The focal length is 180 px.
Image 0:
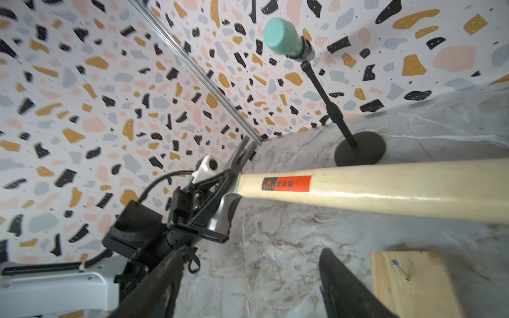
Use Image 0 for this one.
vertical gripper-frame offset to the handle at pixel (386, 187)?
Up by 23 mm
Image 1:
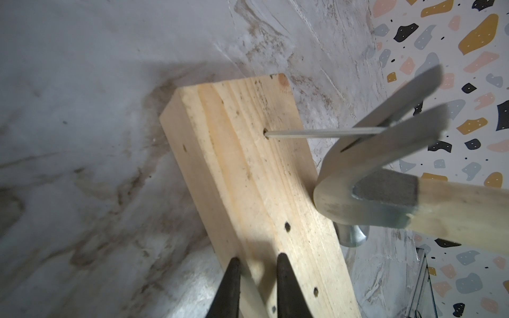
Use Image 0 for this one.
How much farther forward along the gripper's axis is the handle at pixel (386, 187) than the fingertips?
30 mm
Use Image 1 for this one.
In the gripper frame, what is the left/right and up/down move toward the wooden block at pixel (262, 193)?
Right by 6 mm; up by 33 mm
